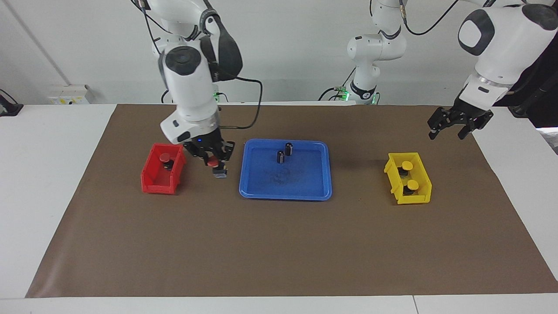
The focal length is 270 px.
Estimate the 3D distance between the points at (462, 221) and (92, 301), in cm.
120.0
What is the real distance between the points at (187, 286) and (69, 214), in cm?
49.7
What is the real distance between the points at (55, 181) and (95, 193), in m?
0.169
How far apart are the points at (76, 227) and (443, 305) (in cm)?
117.3
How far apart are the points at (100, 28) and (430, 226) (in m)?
1.935
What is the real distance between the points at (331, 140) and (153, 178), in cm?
71.7
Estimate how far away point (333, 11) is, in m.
1.522
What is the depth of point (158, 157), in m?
0.997
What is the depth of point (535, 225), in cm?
93.4
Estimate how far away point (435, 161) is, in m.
1.076
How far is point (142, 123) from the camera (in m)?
1.164
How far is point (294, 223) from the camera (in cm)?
91.6
